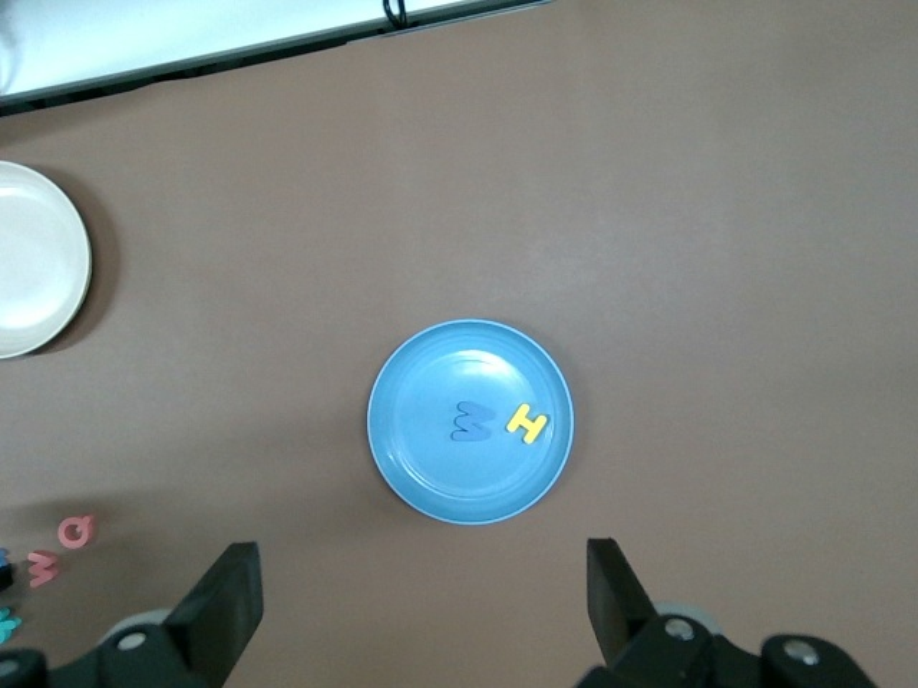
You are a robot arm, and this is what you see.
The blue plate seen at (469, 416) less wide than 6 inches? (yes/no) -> No.
